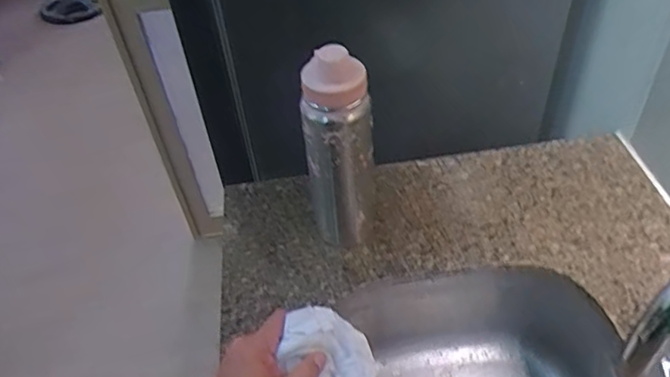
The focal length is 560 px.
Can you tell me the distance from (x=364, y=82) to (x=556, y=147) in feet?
1.28

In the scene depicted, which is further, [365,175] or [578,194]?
[578,194]

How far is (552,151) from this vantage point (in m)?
0.82

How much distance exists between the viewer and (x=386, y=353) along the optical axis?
826 millimetres

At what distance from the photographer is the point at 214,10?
2.908 ft

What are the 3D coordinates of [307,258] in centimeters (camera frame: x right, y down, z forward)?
(-3.6, 9.0, 72.3)

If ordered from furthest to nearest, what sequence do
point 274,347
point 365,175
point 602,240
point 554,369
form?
point 554,369 > point 602,240 > point 365,175 > point 274,347

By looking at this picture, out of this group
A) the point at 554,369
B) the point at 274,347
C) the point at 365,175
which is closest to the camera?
the point at 274,347

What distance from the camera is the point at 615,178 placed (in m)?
0.78

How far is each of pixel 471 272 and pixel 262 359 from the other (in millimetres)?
301

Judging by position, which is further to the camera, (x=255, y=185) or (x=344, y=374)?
(x=255, y=185)

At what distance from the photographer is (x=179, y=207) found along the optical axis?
1882mm

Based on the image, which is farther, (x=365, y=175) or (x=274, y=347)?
(x=365, y=175)

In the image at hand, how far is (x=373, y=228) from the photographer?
2.449 ft

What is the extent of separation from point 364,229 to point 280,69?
0.55 meters

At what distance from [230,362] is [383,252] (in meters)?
0.26

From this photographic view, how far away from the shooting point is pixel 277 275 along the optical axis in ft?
2.32

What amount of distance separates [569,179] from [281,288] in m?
0.43

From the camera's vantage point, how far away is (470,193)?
779 mm

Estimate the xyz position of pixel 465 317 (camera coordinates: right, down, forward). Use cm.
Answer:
(18.7, 18.5, 80.3)

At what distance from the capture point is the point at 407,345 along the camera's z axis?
0.83 m

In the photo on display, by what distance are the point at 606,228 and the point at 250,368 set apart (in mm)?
482

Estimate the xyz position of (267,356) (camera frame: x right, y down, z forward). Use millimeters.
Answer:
(-65, 163, 543)
